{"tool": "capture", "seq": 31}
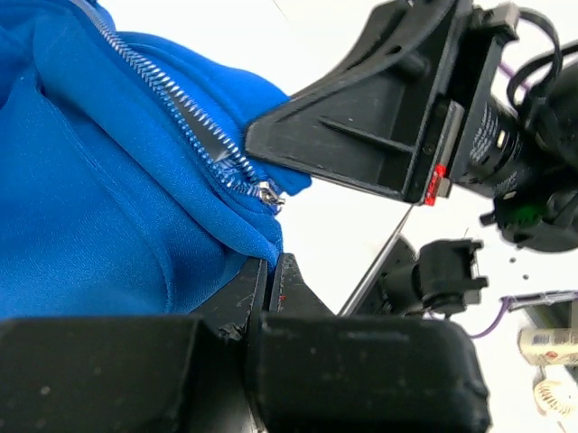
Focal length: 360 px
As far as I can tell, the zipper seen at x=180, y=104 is 126 millimetres from the camera.
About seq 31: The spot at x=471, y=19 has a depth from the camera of 162 millimetres.
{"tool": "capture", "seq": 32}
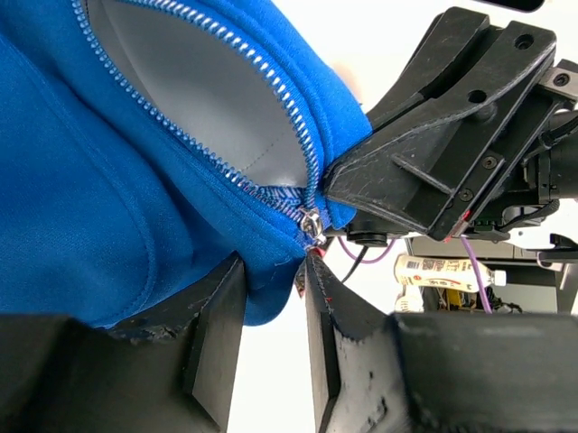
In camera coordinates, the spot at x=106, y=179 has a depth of 130 millimetres.
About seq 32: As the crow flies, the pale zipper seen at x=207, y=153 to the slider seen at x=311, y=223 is 46 millimetres.
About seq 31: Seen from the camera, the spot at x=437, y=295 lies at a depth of 421 millimetres.
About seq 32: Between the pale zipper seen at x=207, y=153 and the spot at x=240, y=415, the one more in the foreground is the pale zipper seen at x=207, y=153.
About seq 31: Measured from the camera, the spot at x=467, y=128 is 162 millimetres away.
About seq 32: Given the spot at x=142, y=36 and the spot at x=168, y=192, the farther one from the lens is the spot at x=168, y=192.
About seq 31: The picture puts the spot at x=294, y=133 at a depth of 144 millimetres.
